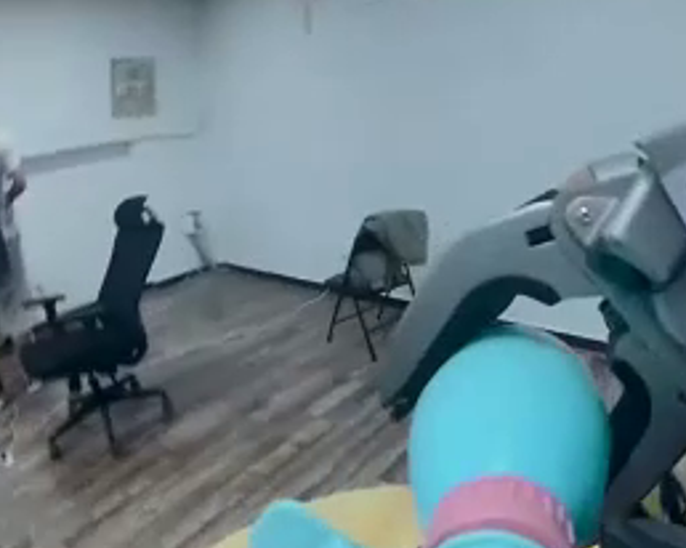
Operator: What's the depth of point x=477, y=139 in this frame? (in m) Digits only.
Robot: 2.59
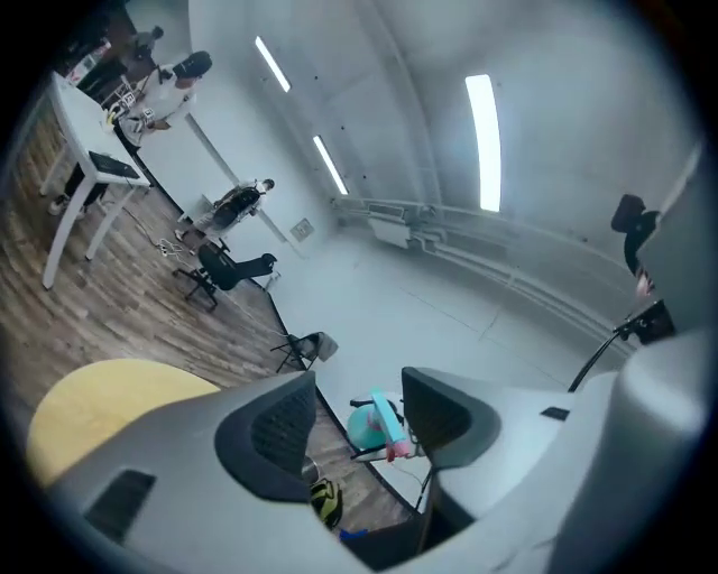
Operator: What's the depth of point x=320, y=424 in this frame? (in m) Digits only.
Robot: 1.96
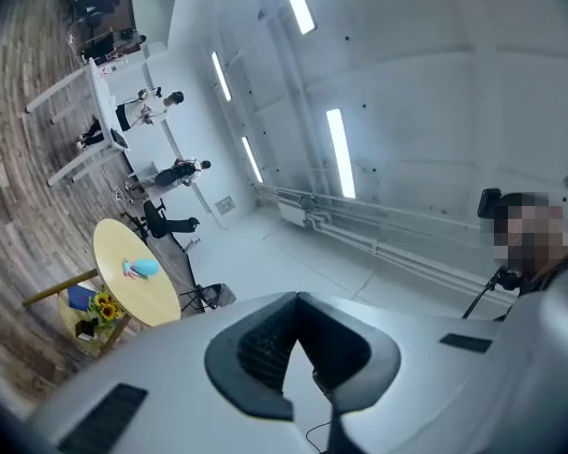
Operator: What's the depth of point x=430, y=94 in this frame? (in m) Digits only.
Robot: 1.33
